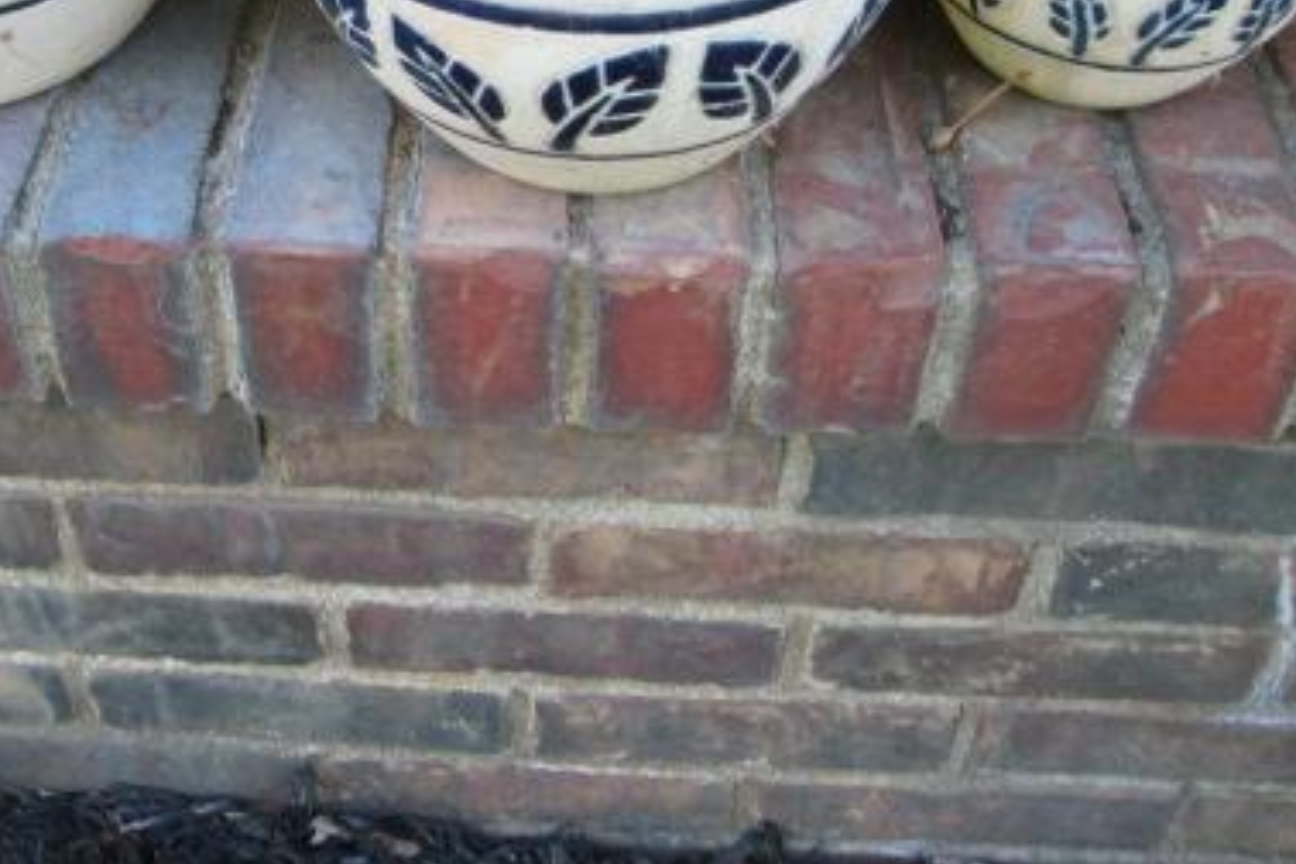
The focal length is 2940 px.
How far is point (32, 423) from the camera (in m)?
1.27
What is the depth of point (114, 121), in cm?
120.6
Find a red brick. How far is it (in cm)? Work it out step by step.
Location: (533, 464)
Endpoints: (272, 450), (776, 471)
Size in pixels = sqrt((776 - 272)**2 + (471 - 450)**2) = 504 px
True size ~ 21.9 cm
Depth = focal length * true size / size in pixels = 2940 * 21.9 / 504 = 127.7 cm
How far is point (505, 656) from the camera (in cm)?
136.6
